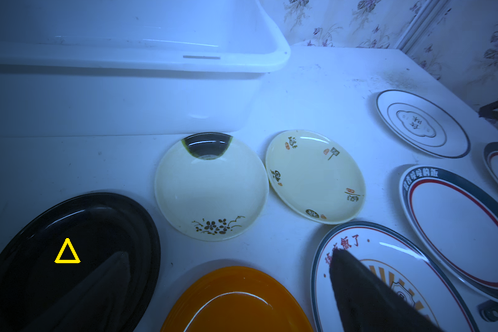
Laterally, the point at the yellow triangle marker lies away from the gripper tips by seventeen centimetres left.
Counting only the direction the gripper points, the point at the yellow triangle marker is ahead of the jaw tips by nine centimetres.
